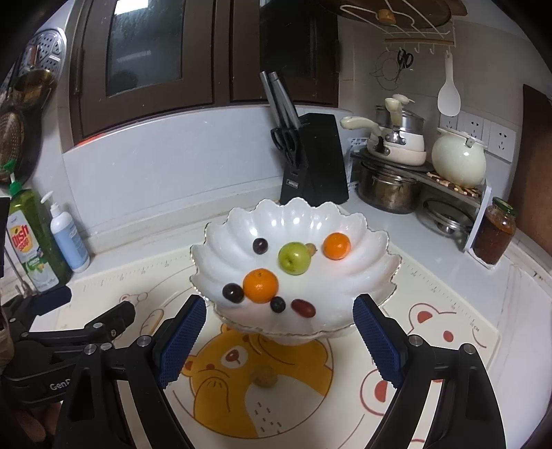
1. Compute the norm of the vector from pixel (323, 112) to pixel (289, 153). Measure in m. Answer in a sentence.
Pixel (323, 112) and pixel (289, 153) sit about 0.211 m from each other.
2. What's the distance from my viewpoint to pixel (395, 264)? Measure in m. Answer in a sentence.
The camera is separated from pixel (395, 264) by 0.247 m.
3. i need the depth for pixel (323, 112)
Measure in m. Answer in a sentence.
The range from the camera to pixel (323, 112) is 0.516 m.
